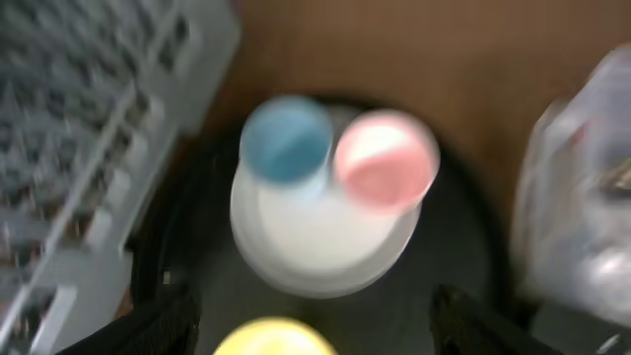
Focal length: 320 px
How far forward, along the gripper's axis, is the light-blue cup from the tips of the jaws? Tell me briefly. Around 21.3 cm to go.
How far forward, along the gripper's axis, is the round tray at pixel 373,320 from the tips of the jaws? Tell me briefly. Around 14.2 cm to go.
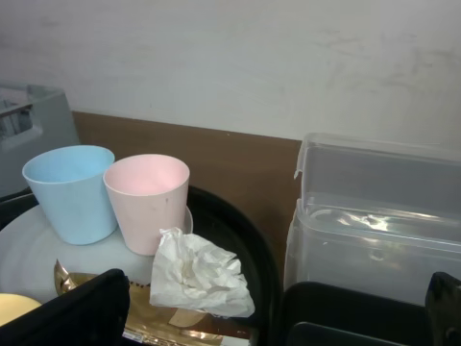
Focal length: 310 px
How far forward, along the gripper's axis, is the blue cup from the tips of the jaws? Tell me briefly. Around 21.5 cm to go.
